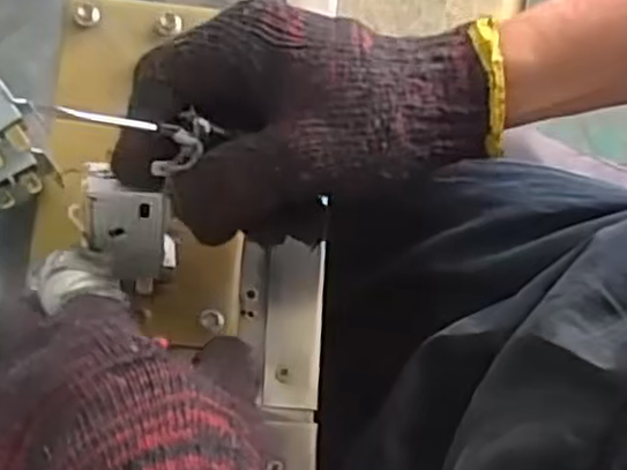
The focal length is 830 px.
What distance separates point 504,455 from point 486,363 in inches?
3.07

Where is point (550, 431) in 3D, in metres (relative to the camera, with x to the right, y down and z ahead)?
(0.104, 0.087, 0.364)

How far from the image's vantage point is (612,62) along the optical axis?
1.072ft

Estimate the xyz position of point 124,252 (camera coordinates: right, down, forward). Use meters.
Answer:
(-0.078, 0.008, 0.337)

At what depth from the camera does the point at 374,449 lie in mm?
451

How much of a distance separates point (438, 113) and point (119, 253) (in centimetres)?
13.7

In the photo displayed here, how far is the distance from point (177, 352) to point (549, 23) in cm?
20.6

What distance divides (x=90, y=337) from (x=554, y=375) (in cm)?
22.0

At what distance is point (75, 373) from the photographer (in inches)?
10.62

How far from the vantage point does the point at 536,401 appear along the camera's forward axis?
389mm

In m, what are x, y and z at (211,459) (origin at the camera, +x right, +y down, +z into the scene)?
(-0.033, 0.072, 0.257)

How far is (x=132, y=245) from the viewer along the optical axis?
335 millimetres

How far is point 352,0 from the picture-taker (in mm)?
1348

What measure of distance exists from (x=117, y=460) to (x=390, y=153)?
14.6 cm

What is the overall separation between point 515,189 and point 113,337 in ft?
0.95

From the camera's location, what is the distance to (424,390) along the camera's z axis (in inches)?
17.88

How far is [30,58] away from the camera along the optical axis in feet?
1.38

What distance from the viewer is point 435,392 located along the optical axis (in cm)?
45.1
